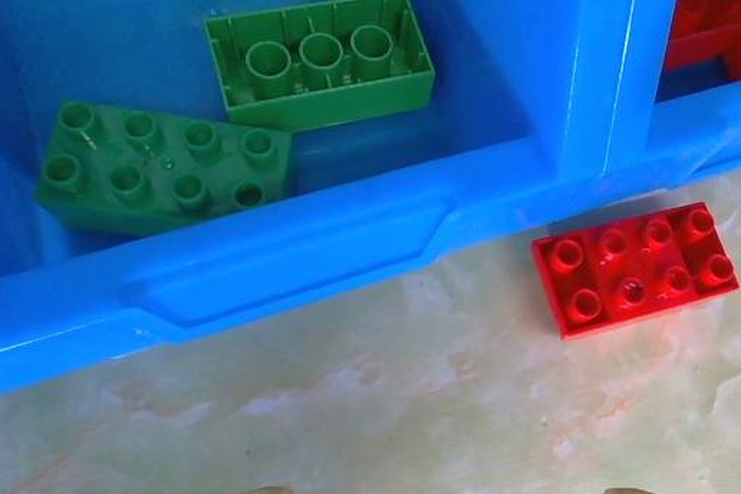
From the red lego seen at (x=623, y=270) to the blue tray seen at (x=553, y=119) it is 6.4 cm.
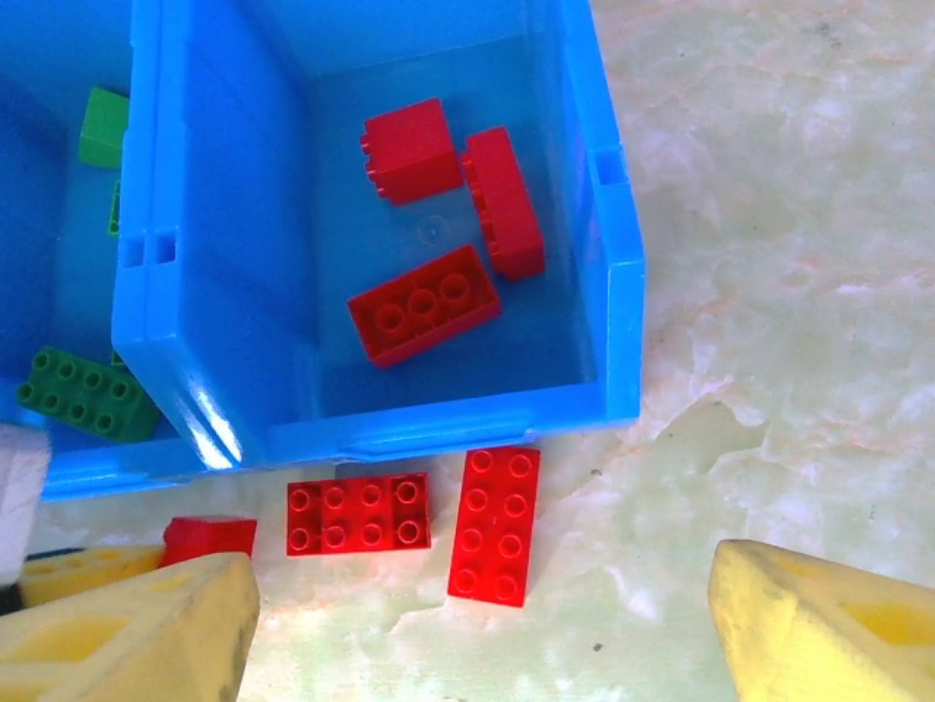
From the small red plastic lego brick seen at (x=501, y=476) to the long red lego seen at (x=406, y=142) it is 16.0 cm.
